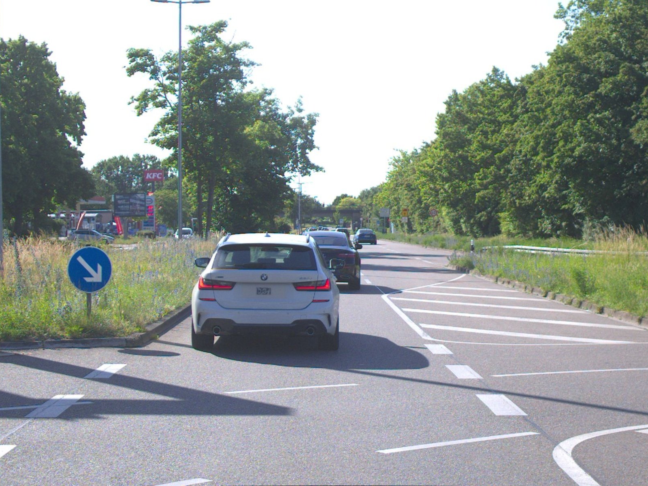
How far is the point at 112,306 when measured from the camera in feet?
64.1

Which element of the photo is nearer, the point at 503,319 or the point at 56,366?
the point at 56,366

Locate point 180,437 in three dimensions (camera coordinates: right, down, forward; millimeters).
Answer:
(-1045, 1405, 10105)

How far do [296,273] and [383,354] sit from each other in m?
1.65

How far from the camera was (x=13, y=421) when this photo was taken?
10698mm

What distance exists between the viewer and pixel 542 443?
32.0 ft

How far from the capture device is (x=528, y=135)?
7979 centimetres

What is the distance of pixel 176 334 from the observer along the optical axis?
19506mm

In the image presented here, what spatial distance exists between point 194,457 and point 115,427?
146cm

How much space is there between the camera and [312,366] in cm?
1536

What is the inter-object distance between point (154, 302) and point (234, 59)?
41588mm

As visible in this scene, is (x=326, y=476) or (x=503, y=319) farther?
(x=503, y=319)

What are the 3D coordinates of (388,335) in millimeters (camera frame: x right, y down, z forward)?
(910, 1311, 19710)

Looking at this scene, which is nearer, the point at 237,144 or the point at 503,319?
the point at 503,319

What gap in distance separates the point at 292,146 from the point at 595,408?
67.8 m

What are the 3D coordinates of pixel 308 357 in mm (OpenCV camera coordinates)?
(-186, 1334, 16322)

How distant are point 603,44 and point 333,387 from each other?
62.6 metres

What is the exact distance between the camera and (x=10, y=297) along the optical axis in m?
19.9

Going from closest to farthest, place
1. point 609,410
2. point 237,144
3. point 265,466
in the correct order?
1. point 265,466
2. point 609,410
3. point 237,144

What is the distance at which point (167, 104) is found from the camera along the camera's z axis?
6424 centimetres

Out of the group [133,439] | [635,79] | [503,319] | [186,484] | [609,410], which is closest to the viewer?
[186,484]

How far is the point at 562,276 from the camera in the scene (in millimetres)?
32154

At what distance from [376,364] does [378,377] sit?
147 cm
